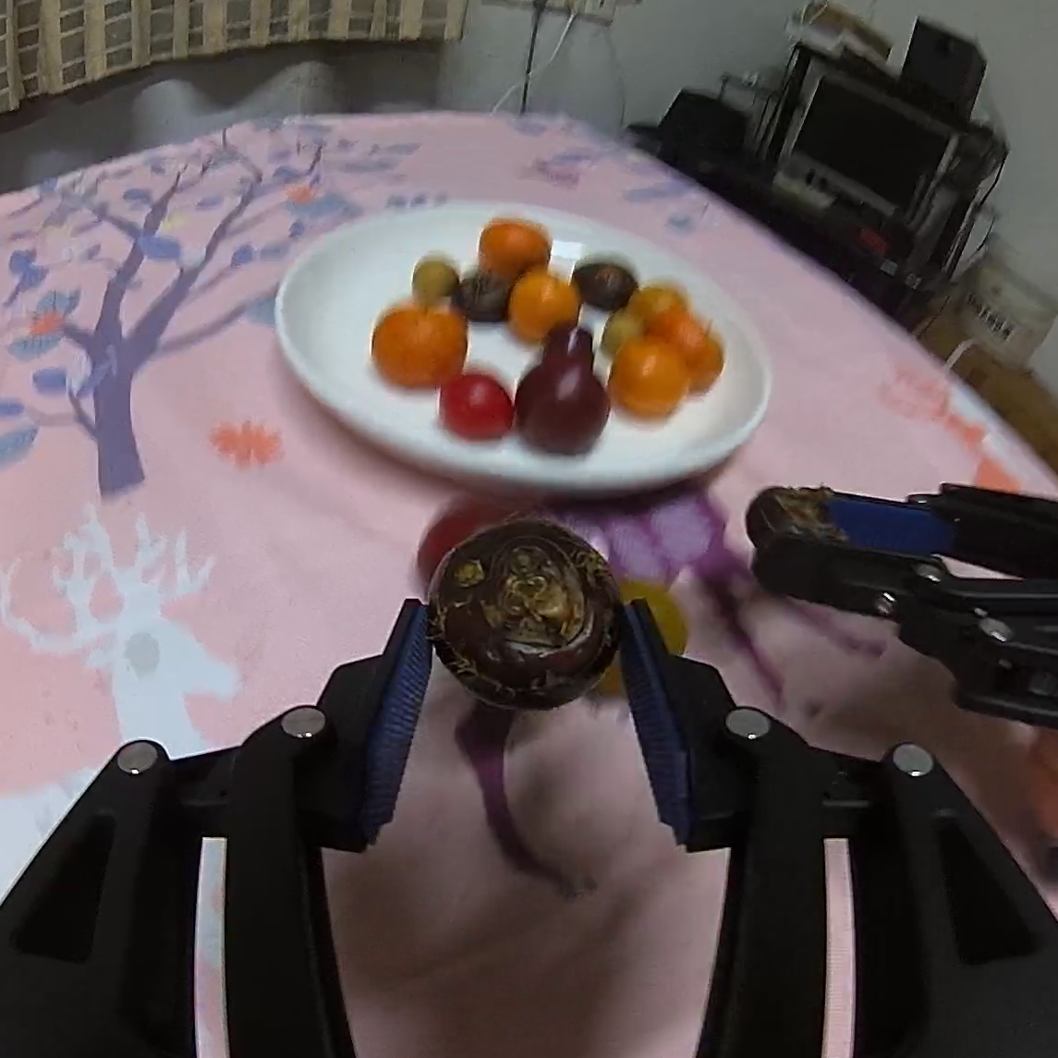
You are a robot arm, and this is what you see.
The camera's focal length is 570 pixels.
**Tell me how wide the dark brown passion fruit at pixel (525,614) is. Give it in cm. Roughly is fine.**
4cm

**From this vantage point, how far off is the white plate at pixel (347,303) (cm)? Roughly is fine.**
29cm

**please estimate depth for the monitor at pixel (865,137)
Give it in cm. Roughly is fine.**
108cm

